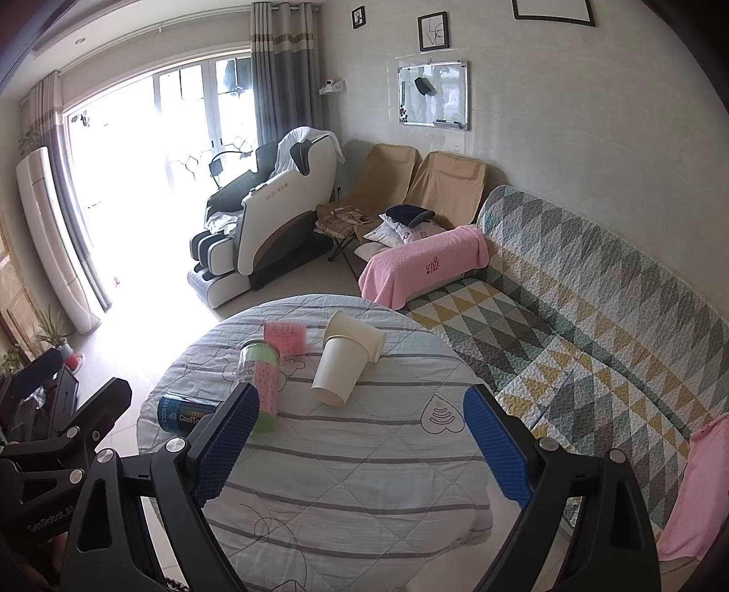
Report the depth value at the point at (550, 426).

0.637 m

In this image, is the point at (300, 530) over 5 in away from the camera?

yes

